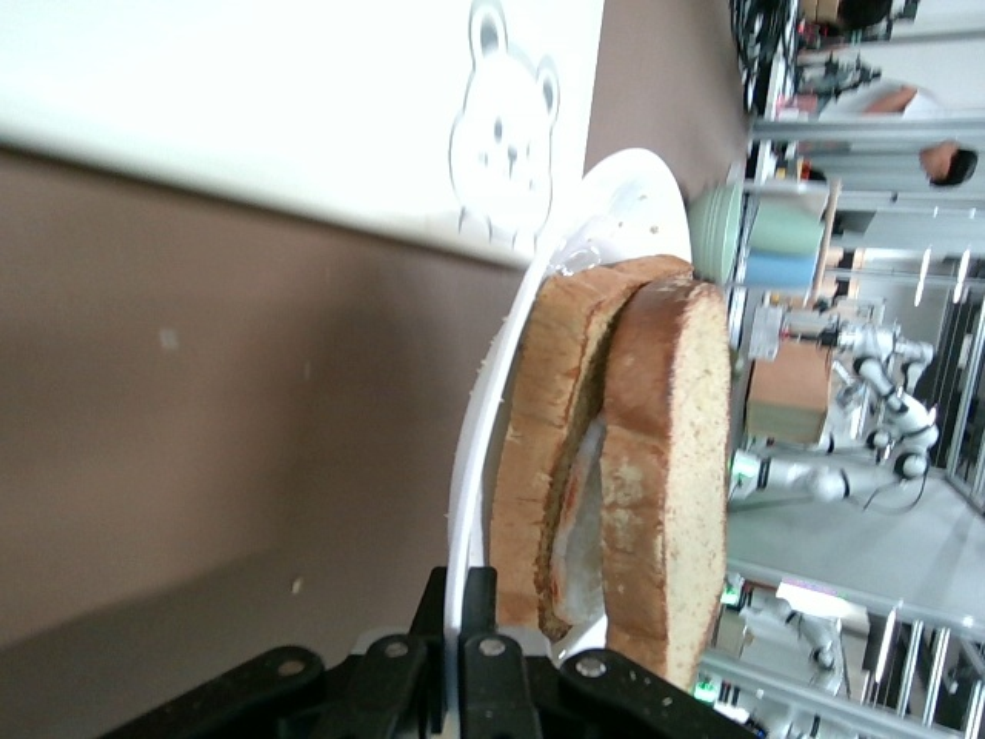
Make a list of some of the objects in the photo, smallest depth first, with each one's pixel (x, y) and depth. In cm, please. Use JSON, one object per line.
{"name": "bread slice", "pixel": [667, 401], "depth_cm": 15.5}
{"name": "bread slice", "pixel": [564, 347], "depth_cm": 15.8}
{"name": "white bear placemat", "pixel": [462, 125], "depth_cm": 25.0}
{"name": "green bowl", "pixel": [714, 216], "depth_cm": 69.6}

